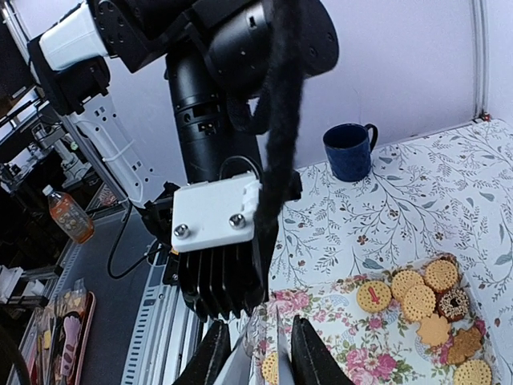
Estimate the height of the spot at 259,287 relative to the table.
roughly 10.7 in
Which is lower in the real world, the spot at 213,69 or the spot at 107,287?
the spot at 107,287
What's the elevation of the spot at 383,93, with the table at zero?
roughly 3.7 in
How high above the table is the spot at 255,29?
roughly 13.7 in
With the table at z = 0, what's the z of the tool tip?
roughly 10.4 in
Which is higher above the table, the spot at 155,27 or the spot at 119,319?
the spot at 155,27
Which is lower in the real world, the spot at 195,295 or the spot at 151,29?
the spot at 195,295
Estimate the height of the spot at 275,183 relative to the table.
roughly 12.3 in
